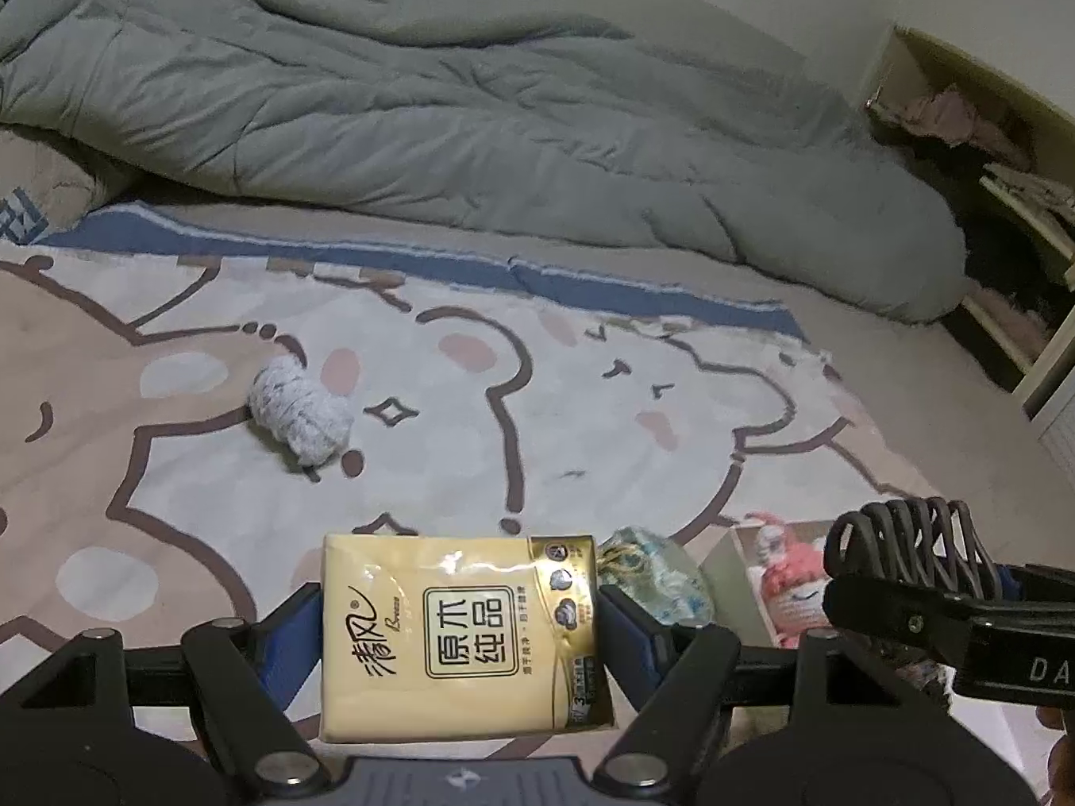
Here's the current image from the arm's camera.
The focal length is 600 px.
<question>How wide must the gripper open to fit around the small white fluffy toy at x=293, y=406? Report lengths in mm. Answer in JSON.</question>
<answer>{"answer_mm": 43}</answer>
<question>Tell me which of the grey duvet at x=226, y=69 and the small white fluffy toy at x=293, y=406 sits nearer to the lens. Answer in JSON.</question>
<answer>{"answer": "small white fluffy toy"}</answer>
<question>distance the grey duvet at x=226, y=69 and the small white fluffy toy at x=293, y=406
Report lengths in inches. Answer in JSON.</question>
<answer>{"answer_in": 18.5}</answer>
